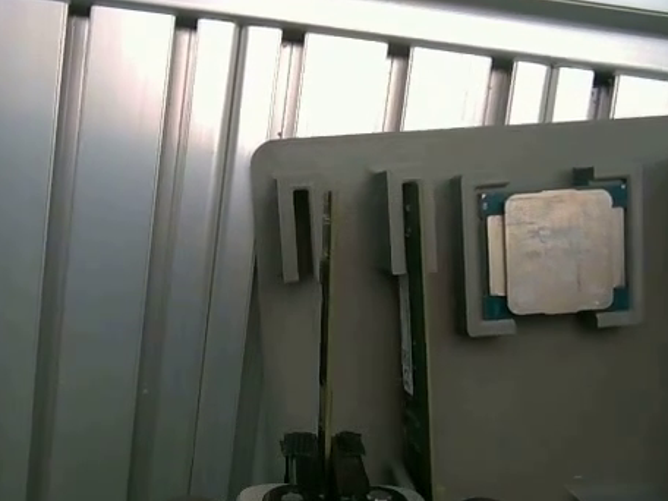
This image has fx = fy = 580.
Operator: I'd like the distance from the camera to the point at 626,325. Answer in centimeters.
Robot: 22.7 centimeters
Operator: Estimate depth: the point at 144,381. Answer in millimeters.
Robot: 218 millimeters
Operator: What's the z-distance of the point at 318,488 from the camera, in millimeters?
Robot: 111 millimeters
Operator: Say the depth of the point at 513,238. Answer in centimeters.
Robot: 20.6 centimeters
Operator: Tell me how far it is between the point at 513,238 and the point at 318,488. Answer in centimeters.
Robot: 12.6 centimeters
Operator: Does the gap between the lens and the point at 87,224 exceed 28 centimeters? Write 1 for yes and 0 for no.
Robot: 0
